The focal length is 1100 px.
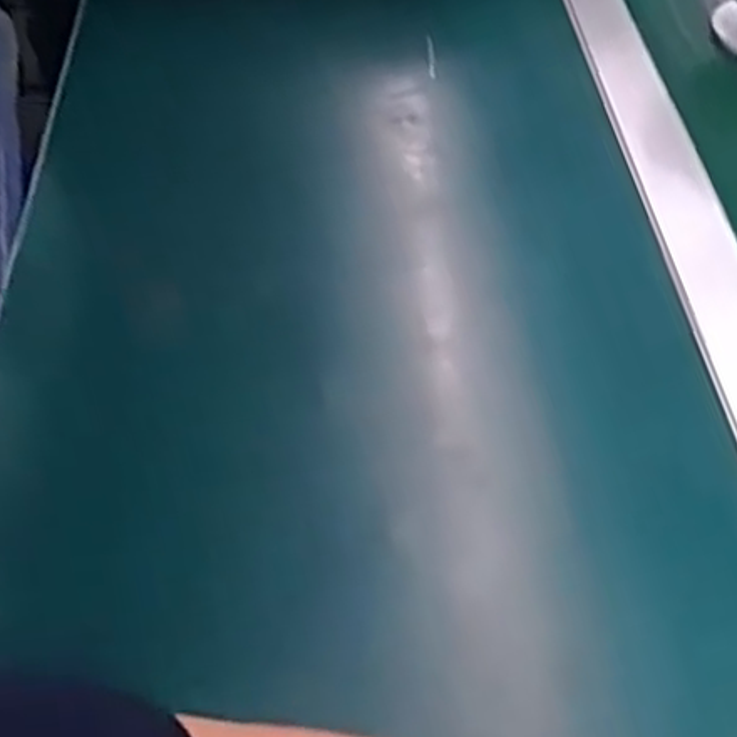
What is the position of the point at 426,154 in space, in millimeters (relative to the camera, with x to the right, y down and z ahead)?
(35, -128, 653)

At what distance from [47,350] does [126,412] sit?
0.06 m

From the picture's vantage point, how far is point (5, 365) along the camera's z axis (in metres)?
0.57

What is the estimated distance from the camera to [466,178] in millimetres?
609

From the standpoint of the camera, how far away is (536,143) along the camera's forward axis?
61.3cm

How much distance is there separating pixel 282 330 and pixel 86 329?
0.10m

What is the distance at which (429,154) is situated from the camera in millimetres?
651

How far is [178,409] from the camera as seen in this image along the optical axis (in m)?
0.54

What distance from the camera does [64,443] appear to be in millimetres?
547

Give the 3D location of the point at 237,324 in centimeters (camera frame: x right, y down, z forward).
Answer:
(-6.5, -2.3, 55.6)

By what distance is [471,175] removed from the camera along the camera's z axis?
1.997 feet

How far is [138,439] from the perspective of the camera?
540 millimetres

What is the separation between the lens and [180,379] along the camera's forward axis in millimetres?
539

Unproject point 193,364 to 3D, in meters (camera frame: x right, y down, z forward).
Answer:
(-0.084, -0.002, 0.538)

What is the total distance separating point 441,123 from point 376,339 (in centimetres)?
19.8
